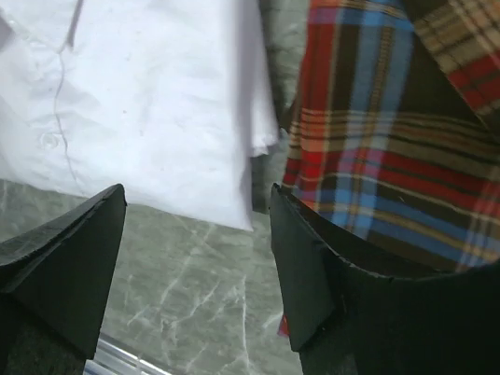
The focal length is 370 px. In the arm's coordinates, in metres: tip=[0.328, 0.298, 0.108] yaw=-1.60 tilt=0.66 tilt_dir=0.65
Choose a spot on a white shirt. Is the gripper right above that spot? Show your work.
White shirt: pixel (96, 52)
Going straight down, the gripper lands at: (256, 139)
Error right in the picture ≈ -0.098 m
Error up in the picture ≈ 0.045 m
Picture right, in the arm's axes = (cos(yaw), sin(yaw)) = (cos(-1.60), sin(-1.60)) = (-0.029, -1.000)
Picture up, in the arm's axes = (-sin(yaw), cos(yaw)) = (1.000, -0.029)
Move = error right * picture right + error up * picture up = -0.098 * (-0.029, -1.000) + 0.045 * (1.000, -0.029) = (0.048, 0.097) m
Goal = tip + move = (0.328, 0.298) + (0.048, 0.097) = (0.376, 0.395) m
Length of the move = sqrt(0.048^2 + 0.097^2) = 0.108 m
Lined up (within 0.02 m)? 0.108 >= 0.02, so no
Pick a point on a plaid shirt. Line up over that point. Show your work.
Plaid shirt: pixel (395, 150)
Going straight down, the gripper lands at: (256, 139)
Error right in the picture ≈ 0.071 m
Error up in the picture ≈ 0.006 m (measured parallel to the ground, though from here the point appears below the landing spot)
Picture right, in the arm's axes = (cos(yaw), sin(yaw)) = (cos(-1.60), sin(-1.60)) = (-0.029, -1.000)
Picture up, in the arm's axes = (-sin(yaw), cos(yaw)) = (1.000, -0.029)
Move = error right * picture right + error up * picture up = 0.071 * (-0.029, -1.000) + 0.006 * (1.000, -0.029) = (0.004, -0.071) m
Goal = tip + move = (0.328, 0.298) + (0.004, -0.071) = (0.332, 0.227) m
Length of the move = sqrt(0.004^2 + (-0.071)^2) = 0.071 m
Lined up before the move (within 0.02 m)? 0.071 >= 0.02, so no
